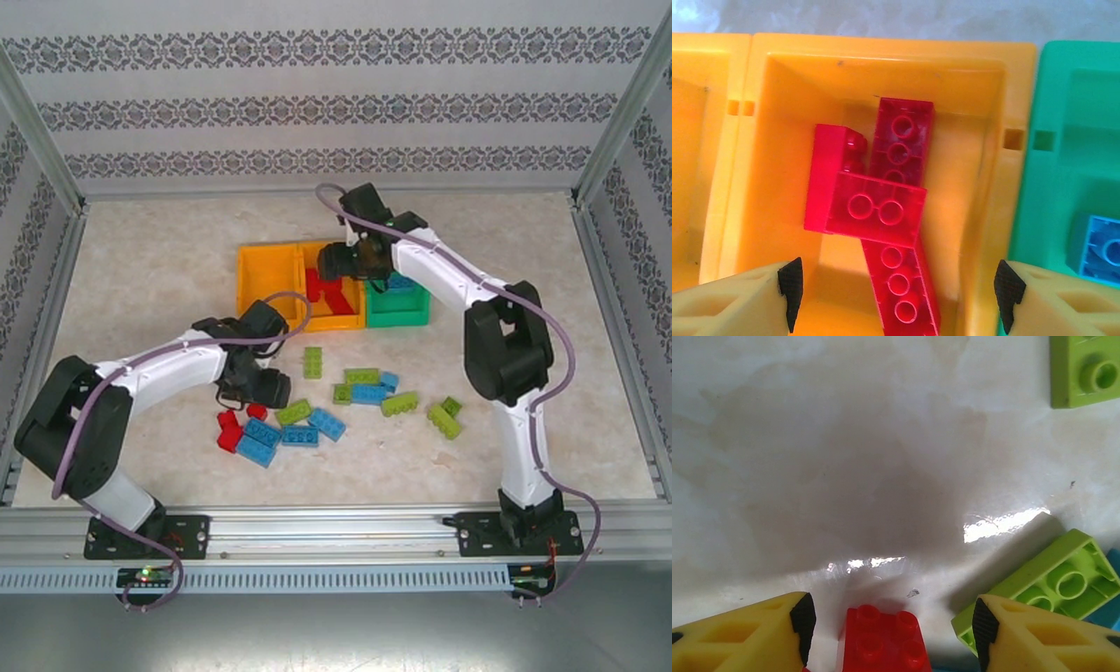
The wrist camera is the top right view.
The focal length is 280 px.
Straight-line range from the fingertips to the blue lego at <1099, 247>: 111 mm.
